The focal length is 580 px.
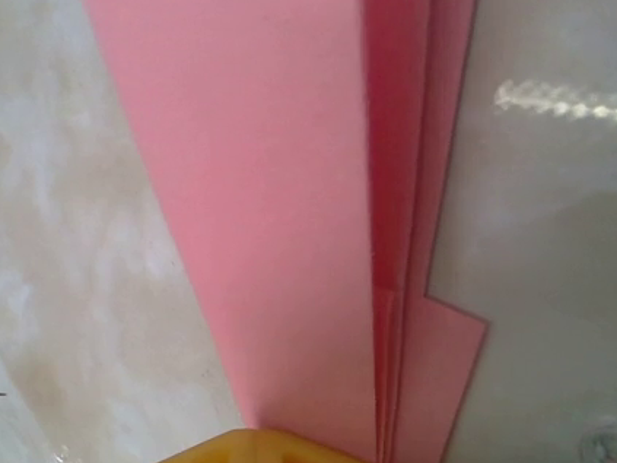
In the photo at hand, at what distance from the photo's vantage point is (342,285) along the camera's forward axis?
74 millimetres

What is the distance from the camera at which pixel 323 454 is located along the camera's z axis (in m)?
0.080

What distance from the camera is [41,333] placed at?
0.441 feet

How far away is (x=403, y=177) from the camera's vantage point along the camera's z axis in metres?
0.067

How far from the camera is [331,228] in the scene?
0.240 feet

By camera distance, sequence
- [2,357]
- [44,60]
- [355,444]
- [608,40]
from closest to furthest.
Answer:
1. [608,40]
2. [355,444]
3. [44,60]
4. [2,357]

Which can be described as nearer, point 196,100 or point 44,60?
point 196,100

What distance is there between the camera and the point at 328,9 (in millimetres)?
66

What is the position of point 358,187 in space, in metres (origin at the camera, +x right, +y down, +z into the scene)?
(0.006, -0.005, 0.070)

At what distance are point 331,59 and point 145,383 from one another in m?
0.075

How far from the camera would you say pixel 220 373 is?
97 millimetres

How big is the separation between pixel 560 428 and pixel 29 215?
0.378 ft

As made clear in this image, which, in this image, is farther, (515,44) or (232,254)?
(232,254)

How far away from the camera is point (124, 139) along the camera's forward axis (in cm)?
10.3

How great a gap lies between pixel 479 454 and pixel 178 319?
0.055m

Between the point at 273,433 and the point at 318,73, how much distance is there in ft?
0.175

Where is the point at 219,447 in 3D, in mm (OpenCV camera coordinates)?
(-13, 31, 82)

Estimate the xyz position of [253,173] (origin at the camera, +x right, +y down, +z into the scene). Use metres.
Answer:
(-0.008, -0.008, 0.079)

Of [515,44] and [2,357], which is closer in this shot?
[515,44]

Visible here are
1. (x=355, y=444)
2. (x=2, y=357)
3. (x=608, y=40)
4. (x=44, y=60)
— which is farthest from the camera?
(x=2, y=357)

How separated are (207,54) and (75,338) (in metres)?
0.077

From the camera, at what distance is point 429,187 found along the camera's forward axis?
0.222 feet
